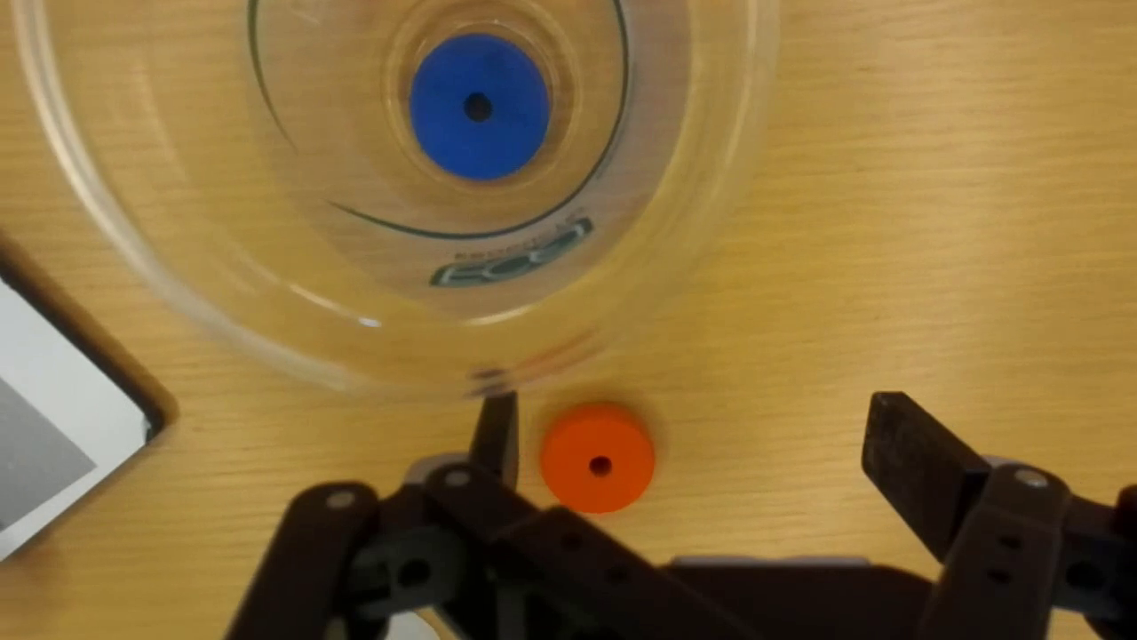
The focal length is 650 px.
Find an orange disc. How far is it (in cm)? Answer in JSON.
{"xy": [598, 452], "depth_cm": 21.1}
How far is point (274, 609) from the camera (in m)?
0.08
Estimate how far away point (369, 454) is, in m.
0.22
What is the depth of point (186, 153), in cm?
18.8
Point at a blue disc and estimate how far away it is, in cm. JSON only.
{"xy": [480, 94], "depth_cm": 17.9}
